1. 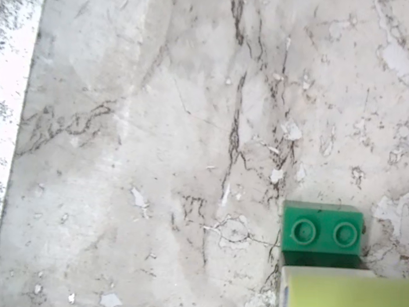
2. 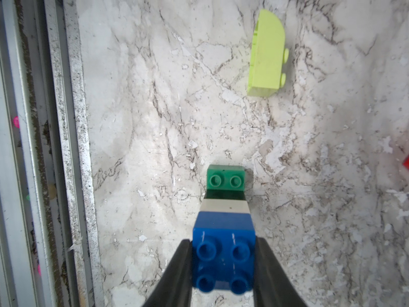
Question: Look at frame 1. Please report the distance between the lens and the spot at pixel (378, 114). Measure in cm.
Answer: 15.8

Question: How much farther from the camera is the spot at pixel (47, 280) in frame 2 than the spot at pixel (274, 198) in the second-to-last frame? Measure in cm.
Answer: 2.8

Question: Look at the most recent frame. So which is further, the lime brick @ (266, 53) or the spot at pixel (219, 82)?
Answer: spot at pixel (219, 82)

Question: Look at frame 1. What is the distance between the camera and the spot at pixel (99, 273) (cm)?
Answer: 17.7

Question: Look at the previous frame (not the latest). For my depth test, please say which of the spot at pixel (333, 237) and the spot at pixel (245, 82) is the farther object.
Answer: spot at pixel (245, 82)

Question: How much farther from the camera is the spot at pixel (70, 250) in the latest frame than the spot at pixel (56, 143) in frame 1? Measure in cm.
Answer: 3.2

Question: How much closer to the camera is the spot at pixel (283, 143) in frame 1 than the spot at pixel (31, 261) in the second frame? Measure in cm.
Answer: 3.1

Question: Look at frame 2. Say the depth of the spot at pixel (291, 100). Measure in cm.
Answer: 14.5

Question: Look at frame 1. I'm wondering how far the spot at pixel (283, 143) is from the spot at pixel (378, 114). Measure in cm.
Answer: 4.2

